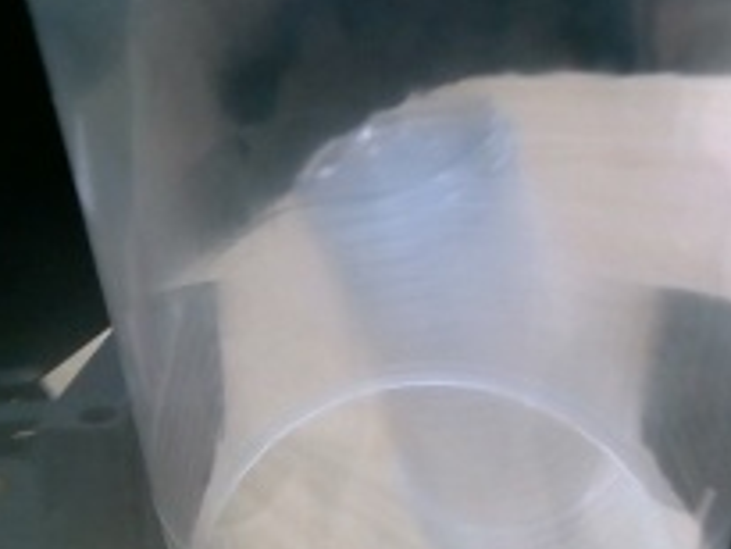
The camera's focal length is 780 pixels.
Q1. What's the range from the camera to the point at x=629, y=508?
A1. 0.069 m

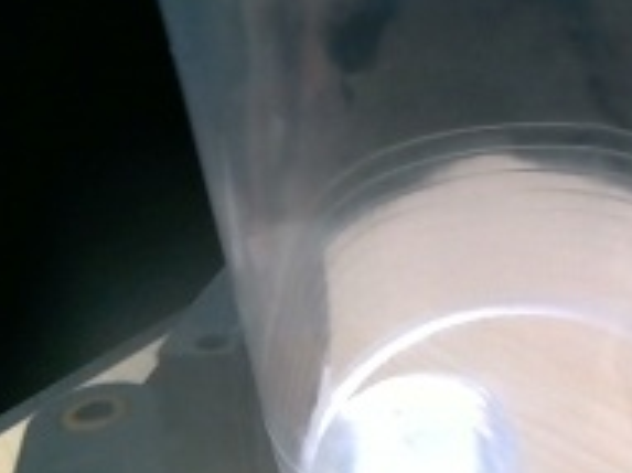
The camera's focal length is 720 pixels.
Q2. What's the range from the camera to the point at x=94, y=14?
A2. 1.193 m

